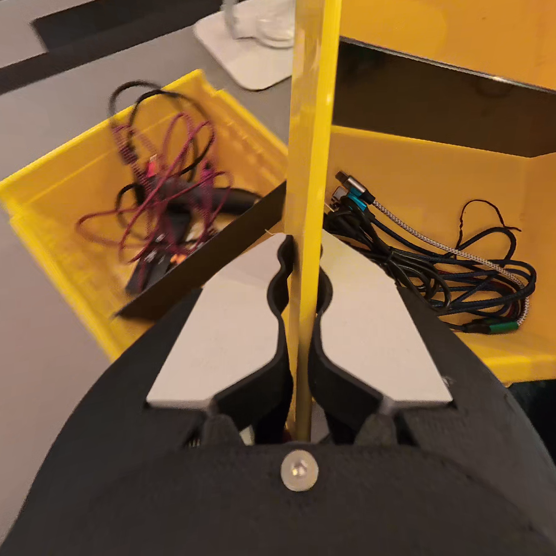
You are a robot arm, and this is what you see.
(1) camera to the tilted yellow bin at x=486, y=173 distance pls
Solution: about 19.2 cm
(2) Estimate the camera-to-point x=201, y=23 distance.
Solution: about 45.5 cm
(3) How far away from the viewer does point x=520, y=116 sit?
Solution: about 14.9 cm
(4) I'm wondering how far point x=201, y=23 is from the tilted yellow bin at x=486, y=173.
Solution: about 49.0 cm
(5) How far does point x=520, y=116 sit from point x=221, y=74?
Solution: about 41.2 cm
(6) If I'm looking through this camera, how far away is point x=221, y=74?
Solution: about 43.2 cm
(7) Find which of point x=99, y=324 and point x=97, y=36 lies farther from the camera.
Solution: point x=97, y=36
